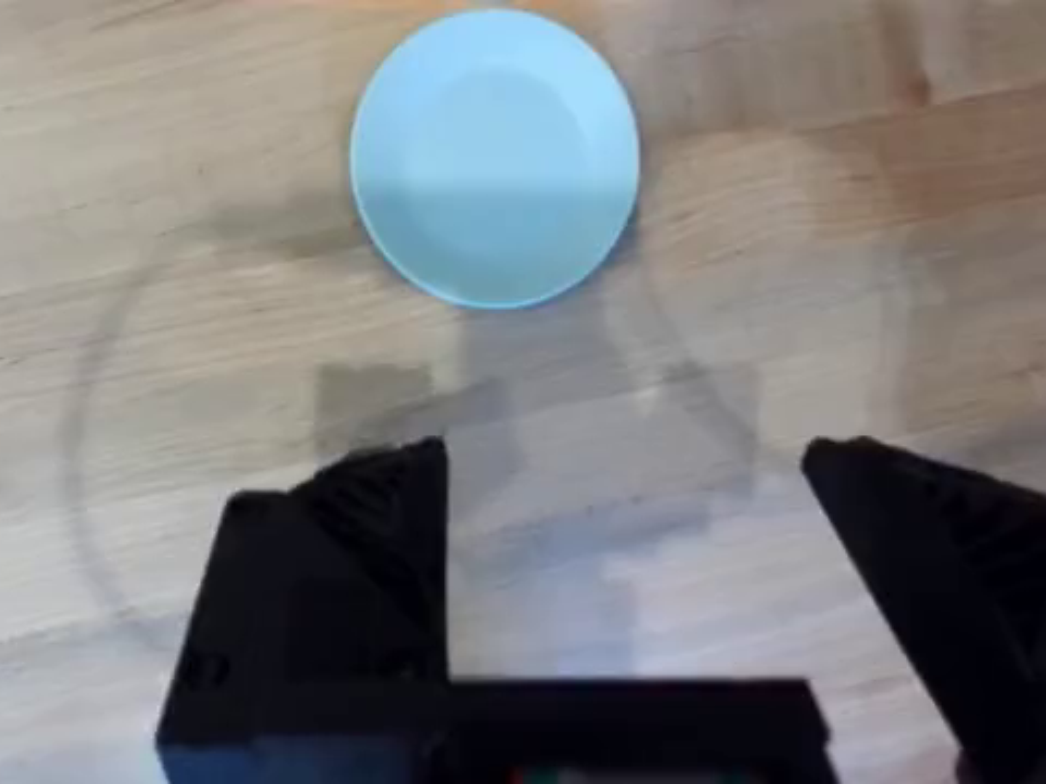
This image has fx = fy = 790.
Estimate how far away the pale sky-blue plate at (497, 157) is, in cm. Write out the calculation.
Physical size ≈ 11.5 cm
Opposite edges: (349, 158), (639, 158)
Apparent size = 639 − 349 = 290 px
Depth = focal length × physical size ÷ apparent size = 790 × 11.5 ÷ 290 = 31.3 cm
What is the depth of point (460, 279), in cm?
32.0
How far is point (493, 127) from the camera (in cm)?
31.5
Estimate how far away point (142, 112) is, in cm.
31.0
